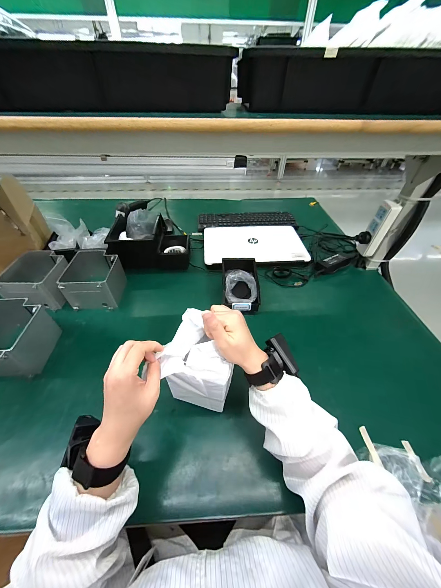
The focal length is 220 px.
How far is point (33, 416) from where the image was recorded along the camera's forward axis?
44.7cm

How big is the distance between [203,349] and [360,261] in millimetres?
675

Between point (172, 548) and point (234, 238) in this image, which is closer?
point (172, 548)

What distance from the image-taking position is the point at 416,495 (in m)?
0.36

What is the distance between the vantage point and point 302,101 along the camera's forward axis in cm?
38.4

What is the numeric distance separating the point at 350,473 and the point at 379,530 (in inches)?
3.11

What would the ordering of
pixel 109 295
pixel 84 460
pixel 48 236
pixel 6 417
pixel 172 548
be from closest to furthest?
pixel 84 460 < pixel 172 548 < pixel 6 417 < pixel 109 295 < pixel 48 236

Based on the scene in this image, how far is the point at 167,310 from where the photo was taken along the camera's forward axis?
682 mm

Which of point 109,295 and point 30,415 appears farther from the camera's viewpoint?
point 109,295

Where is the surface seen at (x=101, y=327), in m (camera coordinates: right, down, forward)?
(-0.330, 0.093, 0.608)

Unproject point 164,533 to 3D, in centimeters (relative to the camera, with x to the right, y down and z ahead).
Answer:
(-10.4, 44.2, 40.6)

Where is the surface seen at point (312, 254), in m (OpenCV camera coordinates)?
(0.335, -0.143, 0.804)

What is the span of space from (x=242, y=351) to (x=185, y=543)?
1.162ft

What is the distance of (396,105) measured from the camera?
378 millimetres

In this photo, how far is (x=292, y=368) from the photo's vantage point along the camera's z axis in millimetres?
372

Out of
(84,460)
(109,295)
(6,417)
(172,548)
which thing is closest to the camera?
(84,460)

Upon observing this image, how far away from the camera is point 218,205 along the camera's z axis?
1207 millimetres

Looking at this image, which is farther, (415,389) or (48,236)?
(48,236)

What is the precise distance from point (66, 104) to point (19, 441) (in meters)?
0.63

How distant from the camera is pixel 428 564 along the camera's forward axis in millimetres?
207

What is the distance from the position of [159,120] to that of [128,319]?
1.614 feet

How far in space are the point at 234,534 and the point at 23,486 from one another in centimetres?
36.8

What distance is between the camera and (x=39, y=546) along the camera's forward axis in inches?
9.01
